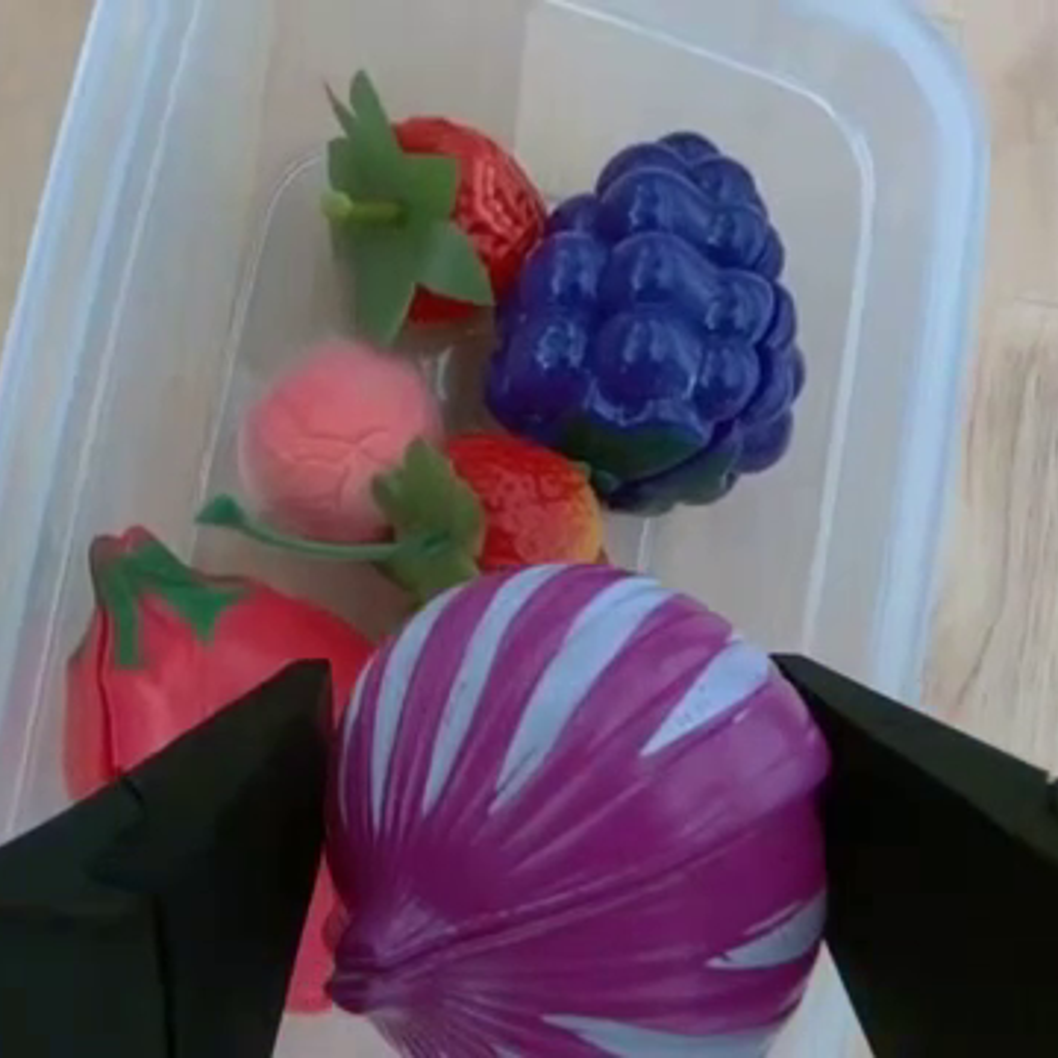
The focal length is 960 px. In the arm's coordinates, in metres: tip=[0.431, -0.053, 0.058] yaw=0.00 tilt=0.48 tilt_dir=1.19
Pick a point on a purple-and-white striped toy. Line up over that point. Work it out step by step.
Purple-and-white striped toy: at (574, 780)
Where the gripper would land: (546, 699)
Error right in the picture ≈ -0.007 m (measured in the arm's xy plane; from this camera angle, the point appears right of the landing spot)
Error up in the picture ≈ -0.004 m
Picture right, in the arm's axes = (cos(yaw), sin(yaw)) = (cos(0.00), sin(0.00)) = (1.000, 0.000)
Picture up, in the arm's axes = (-sin(yaw), cos(yaw)) = (0.000, 1.000)
Move = error right × picture right + error up × picture up = -0.007 × (1.000, 0.000) + (-0.004) × (0.000, 1.000) = (-0.007, -0.004) m
New position = tip + move = (0.431, -0.053) + (-0.007, -0.004) = (0.424, -0.057) m
Length of the move = √((-0.007)² + (-0.004)²) = 0.008 m
Lined up before the move (within 0.02 m)? 0.008 < 0.02, so yes
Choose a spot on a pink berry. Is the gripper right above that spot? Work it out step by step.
Pink berry: at (327, 436)
Where the gripper would land: (546, 699)
Error right in the picture ≈ -0.024 m
Error up in the picture ≈ 0.035 m
Picture right, in the arm's axes = (cos(yaw), sin(yaw)) = (cos(0.00), sin(0.00)) = (1.000, 0.000)
Picture up, in the arm's axes = (-sin(yaw), cos(yaw)) = (0.000, 1.000)
Move = error right × picture right + error up × picture up = -0.024 × (1.000, 0.000) + 0.035 × (0.000, 1.000) = (-0.024, 0.035) m
New position = tip + move = (0.431, -0.053) + (-0.024, 0.035) = (0.407, -0.018) m
Length of the move = √((-0.024)² + 0.035²) = 0.042 m
Lined up (within 0.02 m)? 0.042 ≥ 0.02, so no
